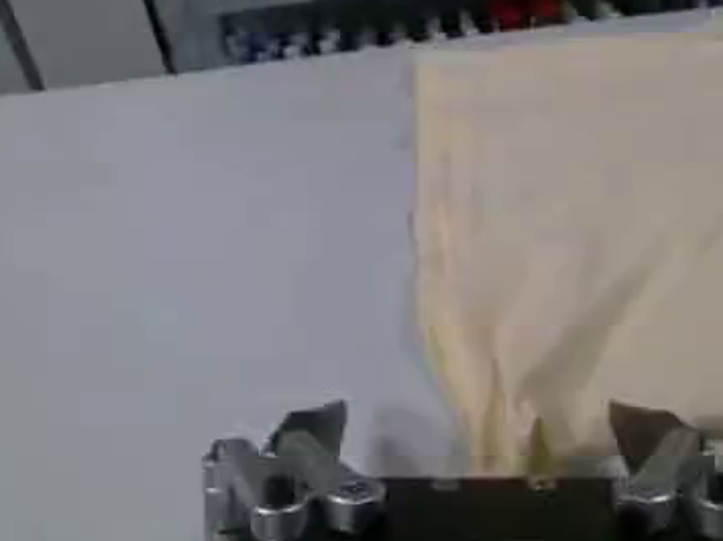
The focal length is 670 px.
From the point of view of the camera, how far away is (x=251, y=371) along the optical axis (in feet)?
0.94

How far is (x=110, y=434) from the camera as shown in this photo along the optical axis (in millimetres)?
270

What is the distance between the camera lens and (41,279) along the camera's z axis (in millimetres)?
376

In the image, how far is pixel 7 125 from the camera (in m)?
0.60

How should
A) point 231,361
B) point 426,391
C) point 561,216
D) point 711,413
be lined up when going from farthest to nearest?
point 561,216, point 231,361, point 426,391, point 711,413

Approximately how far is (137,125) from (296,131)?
14.4 cm

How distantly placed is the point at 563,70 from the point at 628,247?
24.1cm

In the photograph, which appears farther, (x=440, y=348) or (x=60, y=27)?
(x=60, y=27)

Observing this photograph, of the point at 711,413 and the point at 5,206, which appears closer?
the point at 711,413

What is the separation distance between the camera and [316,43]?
4.600 ft

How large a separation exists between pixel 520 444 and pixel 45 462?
17.4cm

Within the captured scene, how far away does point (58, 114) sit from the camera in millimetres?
605

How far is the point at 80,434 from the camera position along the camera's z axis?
27.2 centimetres

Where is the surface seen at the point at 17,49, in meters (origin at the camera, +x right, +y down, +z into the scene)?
(-0.967, -0.629, 2.006)

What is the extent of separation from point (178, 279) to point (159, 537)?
0.15 meters

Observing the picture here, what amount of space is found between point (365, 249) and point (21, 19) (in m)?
2.00

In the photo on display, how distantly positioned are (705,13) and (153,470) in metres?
0.58

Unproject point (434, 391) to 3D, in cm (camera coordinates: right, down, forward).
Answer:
(2.8, 4.6, 25.5)

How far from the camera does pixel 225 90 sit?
0.59 metres

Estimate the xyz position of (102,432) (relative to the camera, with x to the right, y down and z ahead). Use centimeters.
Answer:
(-9.7, 6.2, 27.1)

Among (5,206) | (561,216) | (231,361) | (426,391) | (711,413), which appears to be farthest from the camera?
(5,206)

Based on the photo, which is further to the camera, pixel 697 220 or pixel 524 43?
pixel 524 43

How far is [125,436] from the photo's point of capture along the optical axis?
0.877ft
